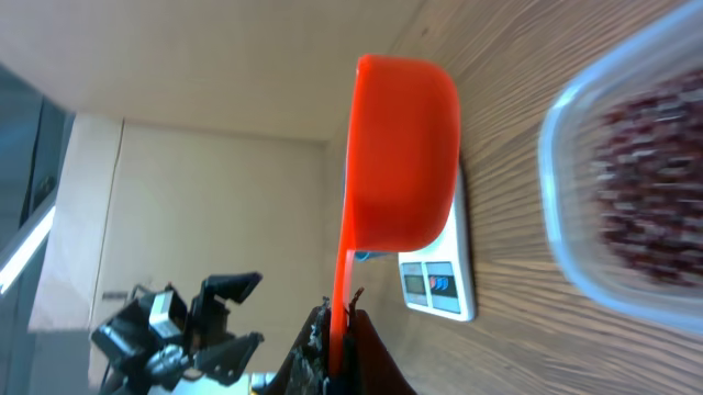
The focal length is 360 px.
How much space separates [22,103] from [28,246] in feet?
2.935

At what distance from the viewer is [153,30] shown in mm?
612

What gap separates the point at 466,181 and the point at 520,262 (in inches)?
4.54

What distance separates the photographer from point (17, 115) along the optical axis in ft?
6.429

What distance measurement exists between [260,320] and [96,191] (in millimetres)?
622

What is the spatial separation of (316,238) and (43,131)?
1866 mm

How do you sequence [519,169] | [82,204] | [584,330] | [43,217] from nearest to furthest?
[584,330] < [519,169] < [82,204] < [43,217]

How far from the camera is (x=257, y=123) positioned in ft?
3.466

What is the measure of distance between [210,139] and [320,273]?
563 mm

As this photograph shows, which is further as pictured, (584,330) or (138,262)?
(138,262)

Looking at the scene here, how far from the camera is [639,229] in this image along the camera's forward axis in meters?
0.171

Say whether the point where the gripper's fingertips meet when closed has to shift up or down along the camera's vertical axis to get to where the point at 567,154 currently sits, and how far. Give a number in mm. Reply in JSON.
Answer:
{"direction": "up", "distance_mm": 57}

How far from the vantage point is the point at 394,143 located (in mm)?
91

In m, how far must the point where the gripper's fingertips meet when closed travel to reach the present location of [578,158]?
0.165

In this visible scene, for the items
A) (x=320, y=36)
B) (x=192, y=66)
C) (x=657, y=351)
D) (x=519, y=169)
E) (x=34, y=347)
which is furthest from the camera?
(x=34, y=347)

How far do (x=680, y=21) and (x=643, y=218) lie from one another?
87 millimetres

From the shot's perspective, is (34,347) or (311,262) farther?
(34,347)

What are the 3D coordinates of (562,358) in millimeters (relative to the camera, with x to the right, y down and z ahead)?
(159, 121, 263)

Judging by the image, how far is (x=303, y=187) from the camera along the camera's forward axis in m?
1.212

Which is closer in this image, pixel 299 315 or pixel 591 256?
pixel 591 256

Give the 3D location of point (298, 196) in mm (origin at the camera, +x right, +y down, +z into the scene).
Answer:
(-171, 4, 1205)

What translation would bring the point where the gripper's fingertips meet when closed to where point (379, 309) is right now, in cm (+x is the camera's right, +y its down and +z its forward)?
(5.6, 17.3, 55.2)

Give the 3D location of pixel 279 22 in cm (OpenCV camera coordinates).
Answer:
(-11.5, -28.7, 58.6)

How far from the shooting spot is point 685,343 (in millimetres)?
190

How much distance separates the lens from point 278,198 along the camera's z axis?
3.886 feet

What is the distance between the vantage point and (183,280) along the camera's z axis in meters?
1.079

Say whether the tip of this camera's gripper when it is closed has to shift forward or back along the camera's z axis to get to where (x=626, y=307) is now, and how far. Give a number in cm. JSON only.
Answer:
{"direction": "forward", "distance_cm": 5.4}
